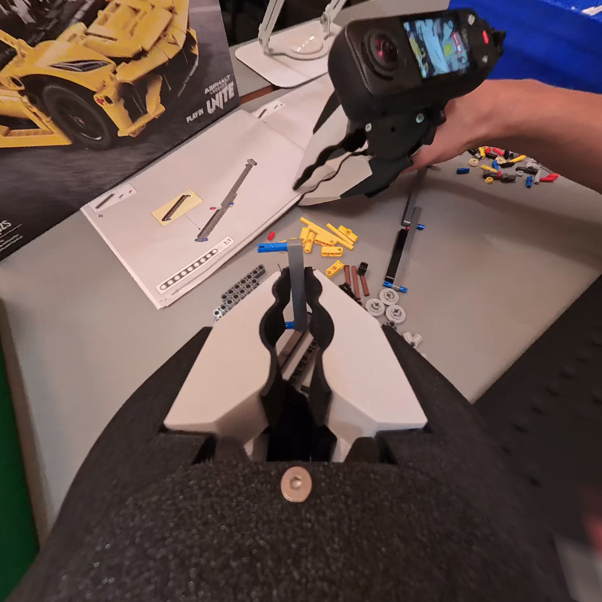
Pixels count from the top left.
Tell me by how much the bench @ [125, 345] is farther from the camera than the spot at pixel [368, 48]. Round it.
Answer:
The bench @ [125, 345] sits 11 centimetres further back.
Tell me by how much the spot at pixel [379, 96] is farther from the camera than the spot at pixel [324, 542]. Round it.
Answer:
The spot at pixel [379, 96] sits 9 centimetres further back.
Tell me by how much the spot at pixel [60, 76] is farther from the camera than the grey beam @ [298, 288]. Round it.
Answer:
The spot at pixel [60, 76] sits 10 centimetres further back.
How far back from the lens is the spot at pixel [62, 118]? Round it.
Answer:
The depth is 26 centimetres.
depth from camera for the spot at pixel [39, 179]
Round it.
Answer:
It's about 27 centimetres away.
